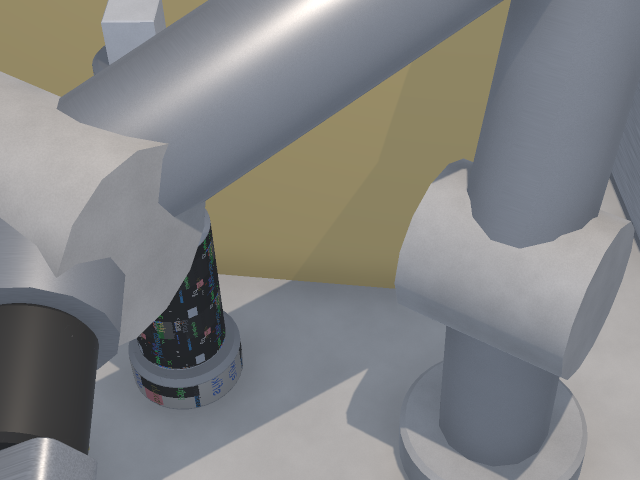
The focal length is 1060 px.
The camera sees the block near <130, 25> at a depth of 602 mm.
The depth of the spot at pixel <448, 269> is 605 mm.
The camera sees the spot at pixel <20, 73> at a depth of 783 mm.
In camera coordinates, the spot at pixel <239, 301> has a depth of 880 mm.
